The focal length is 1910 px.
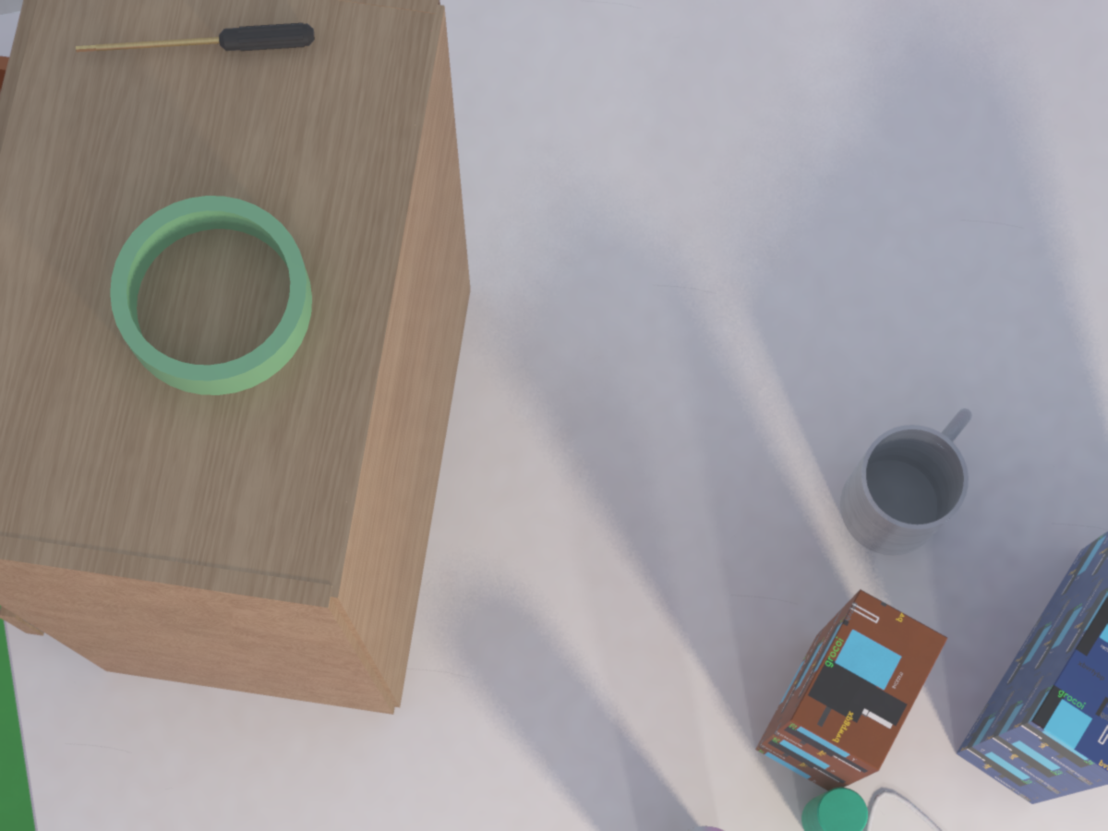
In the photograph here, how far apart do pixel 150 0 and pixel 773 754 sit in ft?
2.090

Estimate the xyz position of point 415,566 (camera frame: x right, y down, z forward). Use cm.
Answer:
(-9.1, 9.9, 125.5)

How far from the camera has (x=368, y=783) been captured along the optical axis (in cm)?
127.8

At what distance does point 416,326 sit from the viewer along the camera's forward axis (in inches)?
41.06

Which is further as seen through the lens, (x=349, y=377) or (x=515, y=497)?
(x=515, y=497)

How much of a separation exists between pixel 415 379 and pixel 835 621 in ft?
1.042

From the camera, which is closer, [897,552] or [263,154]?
[263,154]

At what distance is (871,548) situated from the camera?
52.01 inches

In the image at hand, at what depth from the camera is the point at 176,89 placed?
939mm

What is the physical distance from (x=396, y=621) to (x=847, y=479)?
1.147 feet

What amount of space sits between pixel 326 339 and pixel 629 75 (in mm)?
579

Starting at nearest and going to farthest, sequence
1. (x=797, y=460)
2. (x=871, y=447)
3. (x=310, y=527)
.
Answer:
1. (x=310, y=527)
2. (x=871, y=447)
3. (x=797, y=460)

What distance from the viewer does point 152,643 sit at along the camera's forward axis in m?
1.101

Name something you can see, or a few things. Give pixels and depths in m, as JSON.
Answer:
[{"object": "mug", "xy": [906, 487], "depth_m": 1.333}, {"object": "box", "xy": [851, 693], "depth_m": 1.118}]

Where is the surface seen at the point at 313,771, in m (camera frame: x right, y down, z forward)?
(-0.162, 0.239, 1.280)

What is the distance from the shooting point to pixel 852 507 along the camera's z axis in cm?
129.1

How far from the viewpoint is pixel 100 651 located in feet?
3.883

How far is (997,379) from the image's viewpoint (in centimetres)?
135.9
